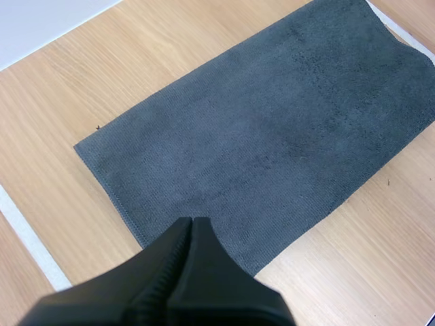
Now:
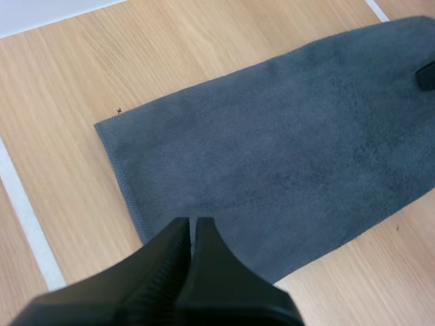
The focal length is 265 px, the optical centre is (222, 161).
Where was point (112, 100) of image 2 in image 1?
[90, 119]
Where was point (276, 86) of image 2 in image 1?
[241, 72]
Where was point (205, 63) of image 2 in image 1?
[169, 65]
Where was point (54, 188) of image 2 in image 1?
[52, 211]
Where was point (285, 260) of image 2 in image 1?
[278, 236]
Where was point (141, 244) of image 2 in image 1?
[140, 248]
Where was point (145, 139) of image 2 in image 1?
[125, 150]
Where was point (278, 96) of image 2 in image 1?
[244, 81]
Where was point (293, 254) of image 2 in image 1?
[285, 229]
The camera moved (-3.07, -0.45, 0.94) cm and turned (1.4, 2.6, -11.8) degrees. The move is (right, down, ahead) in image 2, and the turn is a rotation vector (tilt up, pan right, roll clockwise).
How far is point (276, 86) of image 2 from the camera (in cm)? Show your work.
Match in image 1: (241, 72)
Lens distortion: small
With the camera's turn undone = (241, 72) rotated by (-1.4, -2.6, 11.8) degrees = (246, 84)
Shift in x = 246 − 276 = -30 px
Pixels from centre = 246 − 222 = 24 px
Depth = (focal length × move right − pixels from centre × move ahead) / shift = (265 × (-3.07) − 24 × 0.94) / (-30) = (-813.55 − 22.56) / (-30) = -836.11 / (-30) = 27.9 cm
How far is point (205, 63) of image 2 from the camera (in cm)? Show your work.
Match in image 1: (169, 65)
Lens distortion: small
With the camera's turn undone = (169, 65) rotated by (-1.4, -2.6, 11.8) degrees = (177, 61)
Shift in x = 177 − 205 = -28 px
Pixels from centre = 177 − 222 = -45 px
Depth = (focal length × move right − pixels from centre × move ahead) / shift = (265 × (-3.07) − (-45) × 0.94) / (-28) = (-813.55 − (-42.3)) / (-28) = -771.25 / (-28) = 27.5 cm
